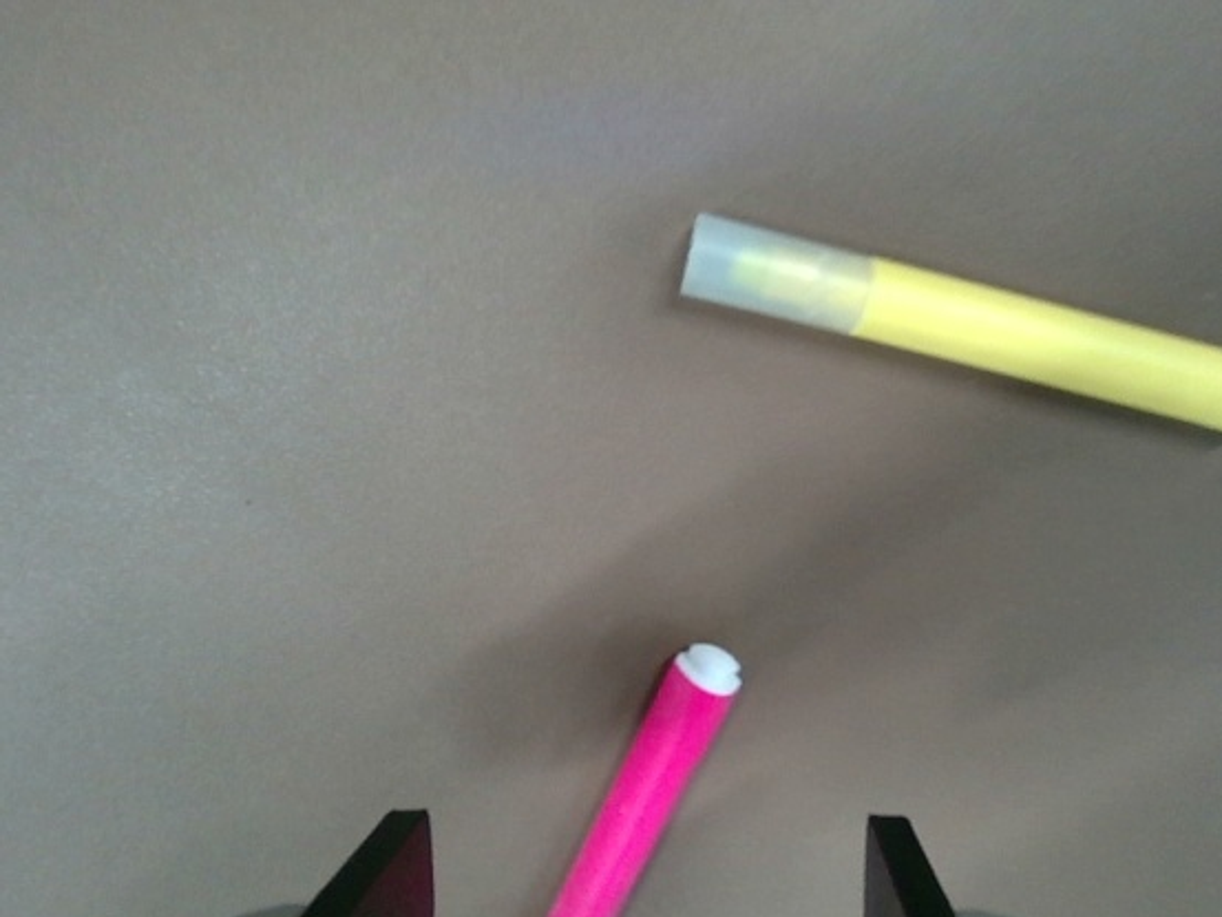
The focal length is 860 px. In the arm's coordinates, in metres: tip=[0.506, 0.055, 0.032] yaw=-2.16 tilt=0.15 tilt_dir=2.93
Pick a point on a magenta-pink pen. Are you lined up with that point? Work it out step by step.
Magenta-pink pen: pixel (630, 829)
Where the gripper would land: (655, 765)
Gap right in the picture ≈ -0.006 m
Gap up in the picture ≈ -0.017 m
Picture right, in the arm's axes = (cos(yaw), sin(yaw)) = (cos(-2.16), sin(-2.16)) = (-0.556, -0.831)
Picture up, in the arm's axes = (-sin(yaw), cos(yaw)) = (0.831, -0.556)
Move = gap right × picture right + gap up × picture up = -0.006 × (-0.556, -0.831) + (-0.017) × (0.831, -0.556) = (-0.011, 0.014) m
Goal = tip + move = (0.506, 0.055) + (-0.011, 0.014) = (0.495, 0.069) m
Length of the move = √((-0.011)² + 0.014²) = 0.018 m
Lined up (within 0.02 m)? 0.018 < 0.02, so yes
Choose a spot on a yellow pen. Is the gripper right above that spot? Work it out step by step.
Yellow pen: pixel (995, 328)
Where the gripper would land: (655, 765)
Gap right in the picture ≈ 0.071 m
Gap up in the picture ≈ 0.095 m
Picture right, in the arm's axes = (cos(yaw), sin(yaw)) = (cos(-2.16), sin(-2.16)) = (-0.556, -0.831)
Picture up, in the arm's axes = (-sin(yaw), cos(yaw)) = (0.831, -0.556)
Move = gap right × picture right + gap up × picture up = 0.071 × (-0.556, -0.831) + 0.095 × (0.831, -0.556) = (0.039, -0.112) m
Goal = tip + move = (0.506, 0.055) + (0.039, -0.112) = (0.545, -0.057) m
Length of the move = √(0.039² + (-0.112)²) = 0.119 m
Lined up (within 0.02 m)? 0.119 ≥ 0.02, so no
